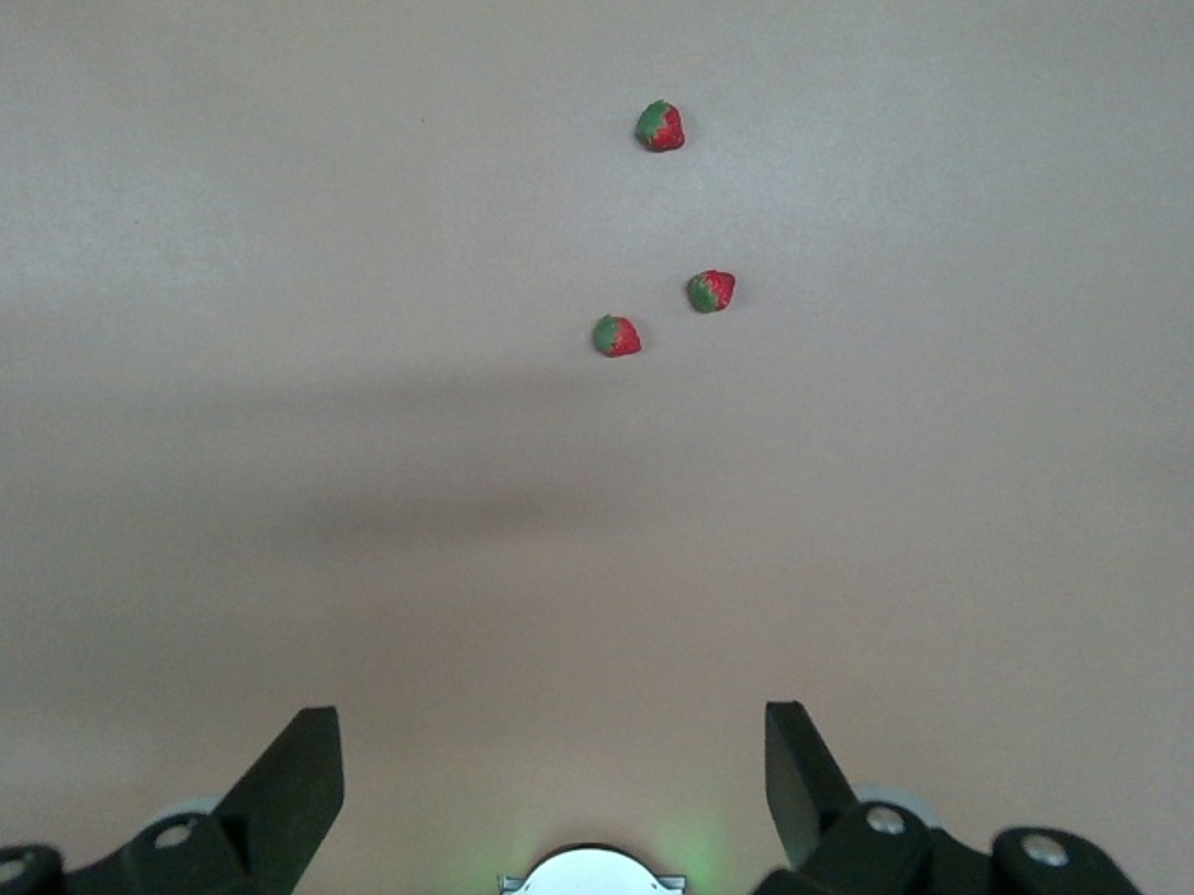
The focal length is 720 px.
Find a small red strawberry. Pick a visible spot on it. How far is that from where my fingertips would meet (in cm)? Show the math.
Where the fingertips would meet: pixel (554, 713), depth ≈ 16.4 cm
Small red strawberry: pixel (661, 131), depth ≈ 52.5 cm
Forward = object depth - fingertip depth = 52.5 - 16.4 = 36.1 cm
Right of the fingertips ≈ 5.4 cm
Down from the fingertips ≈ -29.3 cm
Total distance = √(forward² + right² + down²) = √(36.1² + 5.4² + (-29.3)²) = 46.8 cm
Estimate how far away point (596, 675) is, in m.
0.658
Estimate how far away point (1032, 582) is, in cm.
62.2
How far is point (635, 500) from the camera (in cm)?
62.0
